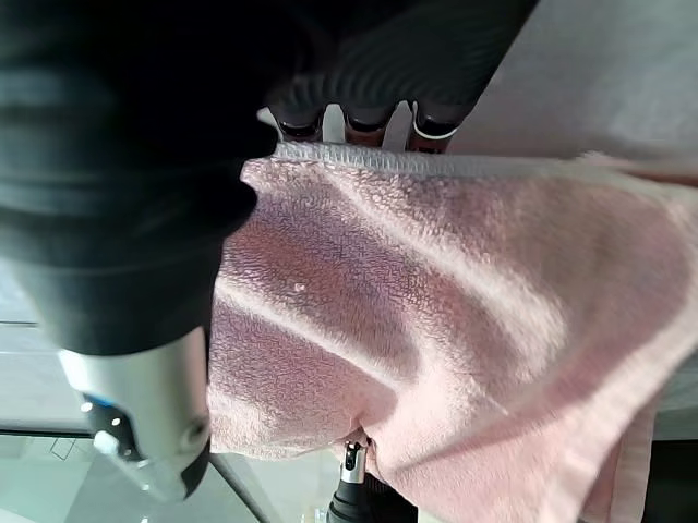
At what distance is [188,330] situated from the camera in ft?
0.24

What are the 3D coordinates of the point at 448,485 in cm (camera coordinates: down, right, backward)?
(12.6, 7.2, -20.8)

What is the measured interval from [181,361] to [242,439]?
0.466 feet

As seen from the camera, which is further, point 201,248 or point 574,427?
point 574,427

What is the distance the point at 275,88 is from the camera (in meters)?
0.07

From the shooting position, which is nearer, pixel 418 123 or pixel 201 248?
pixel 201 248

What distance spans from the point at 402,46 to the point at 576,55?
160 millimetres

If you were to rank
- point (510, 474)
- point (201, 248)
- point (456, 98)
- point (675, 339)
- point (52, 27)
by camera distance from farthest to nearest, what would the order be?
point (510, 474) → point (675, 339) → point (456, 98) → point (201, 248) → point (52, 27)

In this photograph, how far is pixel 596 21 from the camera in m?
0.16

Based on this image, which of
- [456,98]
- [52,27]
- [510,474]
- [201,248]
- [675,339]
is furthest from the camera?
[510,474]

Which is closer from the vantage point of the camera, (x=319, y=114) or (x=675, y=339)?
(x=319, y=114)

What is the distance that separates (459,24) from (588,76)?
0.530ft

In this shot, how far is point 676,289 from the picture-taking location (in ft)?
0.56

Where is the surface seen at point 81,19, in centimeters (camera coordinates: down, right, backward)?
(-3.1, -3.0, -4.1)

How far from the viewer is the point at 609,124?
193 mm

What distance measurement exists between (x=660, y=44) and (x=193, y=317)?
248mm

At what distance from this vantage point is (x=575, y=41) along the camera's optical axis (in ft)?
0.56

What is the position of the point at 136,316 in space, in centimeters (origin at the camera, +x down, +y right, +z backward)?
(0.7, -3.4, -6.1)

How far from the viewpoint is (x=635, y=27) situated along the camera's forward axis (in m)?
0.16

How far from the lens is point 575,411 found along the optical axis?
0.20 m

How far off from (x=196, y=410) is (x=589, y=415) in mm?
221

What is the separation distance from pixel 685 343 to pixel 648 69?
14.3 cm

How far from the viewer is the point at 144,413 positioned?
2.94 inches
